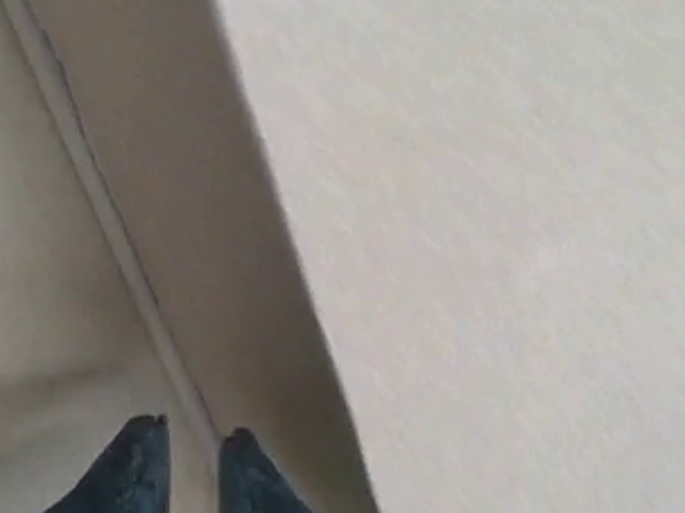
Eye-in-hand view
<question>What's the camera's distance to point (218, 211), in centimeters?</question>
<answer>11.8 centimeters.</answer>
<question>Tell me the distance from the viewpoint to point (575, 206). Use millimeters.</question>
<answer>131 millimeters.</answer>
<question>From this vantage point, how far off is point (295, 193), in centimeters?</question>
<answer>10.5 centimeters.</answer>
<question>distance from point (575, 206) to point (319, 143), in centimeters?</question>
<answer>4.2 centimeters.</answer>
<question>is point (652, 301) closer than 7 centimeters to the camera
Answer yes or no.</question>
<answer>No.</answer>
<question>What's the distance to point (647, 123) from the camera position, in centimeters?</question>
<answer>13.4 centimeters.</answer>
